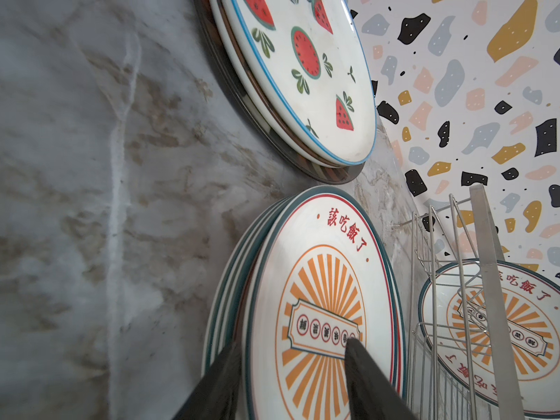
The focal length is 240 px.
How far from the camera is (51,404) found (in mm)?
87

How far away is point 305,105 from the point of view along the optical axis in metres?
0.189

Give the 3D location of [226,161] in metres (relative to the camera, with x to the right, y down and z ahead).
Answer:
(-0.036, -0.030, 0.164)

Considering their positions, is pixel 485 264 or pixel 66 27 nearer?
pixel 66 27

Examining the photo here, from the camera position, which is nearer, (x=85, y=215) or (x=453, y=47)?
(x=85, y=215)

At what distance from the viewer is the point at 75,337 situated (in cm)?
9.5

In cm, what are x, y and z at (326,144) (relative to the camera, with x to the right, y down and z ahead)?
(3.8, -5.0, 19.4)

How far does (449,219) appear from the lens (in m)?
0.489

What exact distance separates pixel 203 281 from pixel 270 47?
0.502 feet

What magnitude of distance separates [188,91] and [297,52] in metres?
0.098

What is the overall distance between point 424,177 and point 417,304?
0.244m

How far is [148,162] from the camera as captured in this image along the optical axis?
129 mm

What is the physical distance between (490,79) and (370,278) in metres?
0.368

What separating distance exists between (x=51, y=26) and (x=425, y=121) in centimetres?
48.1

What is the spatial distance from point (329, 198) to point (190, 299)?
0.109 m

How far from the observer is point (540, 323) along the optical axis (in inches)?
10.58

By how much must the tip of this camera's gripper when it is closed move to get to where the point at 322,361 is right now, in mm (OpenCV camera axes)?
(24, 39, 59)

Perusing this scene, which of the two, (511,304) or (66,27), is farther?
(511,304)

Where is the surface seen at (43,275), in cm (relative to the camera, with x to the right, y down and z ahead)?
(-9.0, 2.4, 9.4)

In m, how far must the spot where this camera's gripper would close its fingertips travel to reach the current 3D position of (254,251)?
0.047

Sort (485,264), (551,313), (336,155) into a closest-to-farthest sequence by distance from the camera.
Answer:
(336,155) → (485,264) → (551,313)

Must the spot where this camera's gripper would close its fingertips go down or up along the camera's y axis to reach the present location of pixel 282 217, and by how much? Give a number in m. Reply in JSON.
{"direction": "up", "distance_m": 0.051}

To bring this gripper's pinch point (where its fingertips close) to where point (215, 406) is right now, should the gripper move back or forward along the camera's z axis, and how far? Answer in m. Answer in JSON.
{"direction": "back", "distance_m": 0.028}

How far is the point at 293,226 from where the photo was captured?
0.144 metres

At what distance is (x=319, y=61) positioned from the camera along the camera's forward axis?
223 millimetres

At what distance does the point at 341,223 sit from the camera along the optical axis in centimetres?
18.4

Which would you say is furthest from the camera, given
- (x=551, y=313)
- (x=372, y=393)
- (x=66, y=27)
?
(x=551, y=313)
